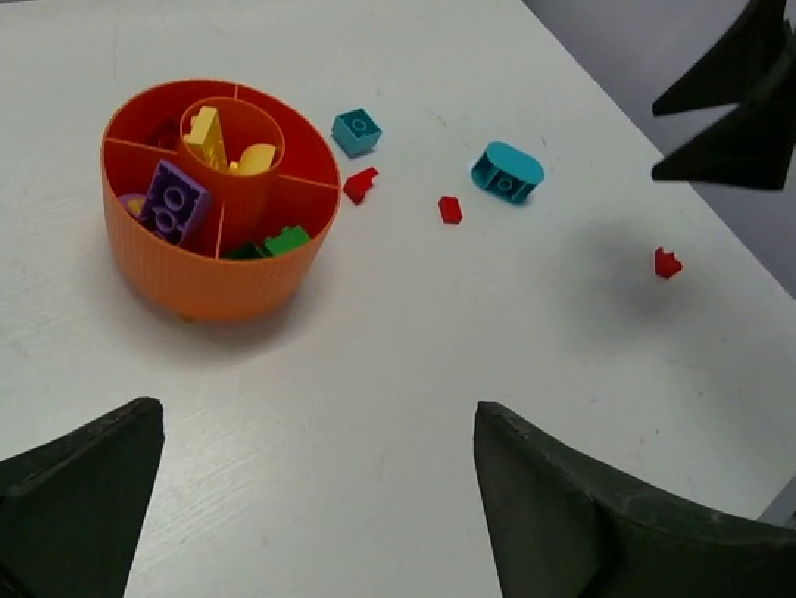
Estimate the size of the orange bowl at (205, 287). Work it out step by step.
Actual span: about 16.0 cm
Edges: (215, 82), (228, 318)
Span in pixels = sqrt((228 - 215)^2 + (318 - 82)^2) = 236 px
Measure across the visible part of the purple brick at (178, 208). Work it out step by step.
Actual span: about 3.5 cm
Edges: (149, 190), (200, 221)
Span in pixels = sqrt((200 - 149)^2 + (221 - 190)^2) = 60 px
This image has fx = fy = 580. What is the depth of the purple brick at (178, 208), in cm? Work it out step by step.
Depth = focal length * actual span / span in pixels = 580 * 3.5 / 60 = 33.8 cm
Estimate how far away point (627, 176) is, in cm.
65.5
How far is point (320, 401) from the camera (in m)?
0.41
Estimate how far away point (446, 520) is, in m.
0.40
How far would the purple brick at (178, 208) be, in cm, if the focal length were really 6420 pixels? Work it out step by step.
Depth = focal length * actual span / span in pixels = 6420 * 3.5 / 60 = 374.5 cm
